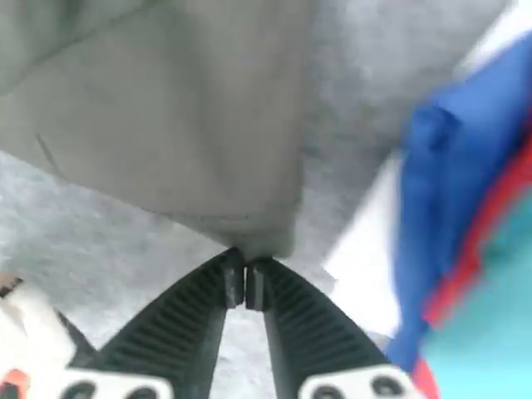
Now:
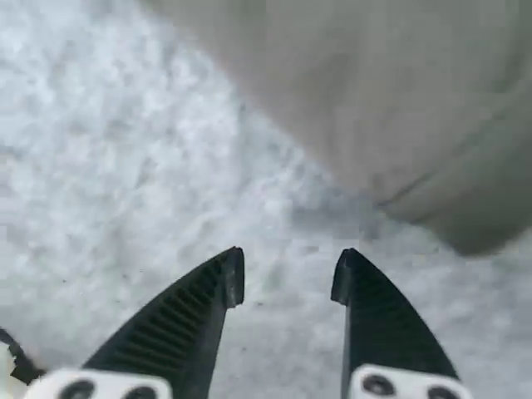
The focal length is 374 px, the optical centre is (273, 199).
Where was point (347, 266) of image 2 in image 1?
on the gripper
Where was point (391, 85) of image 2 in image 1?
out of view
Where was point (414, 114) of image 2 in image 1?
out of view
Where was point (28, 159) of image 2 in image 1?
out of view
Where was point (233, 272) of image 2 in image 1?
on the gripper
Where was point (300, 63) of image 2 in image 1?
out of view
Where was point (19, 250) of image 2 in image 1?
out of view
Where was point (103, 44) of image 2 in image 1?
out of view
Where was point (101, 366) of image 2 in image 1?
on the gripper
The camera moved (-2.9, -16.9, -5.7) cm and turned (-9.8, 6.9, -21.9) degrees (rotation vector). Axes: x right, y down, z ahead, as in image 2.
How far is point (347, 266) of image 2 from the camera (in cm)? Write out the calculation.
Same point in image 1: it moves with the camera, so can't triangulate
Depth: about 11.9 cm
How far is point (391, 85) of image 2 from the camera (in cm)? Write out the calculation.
Same point in image 1: out of view, so can't triangulate
Depth: about 10.7 cm
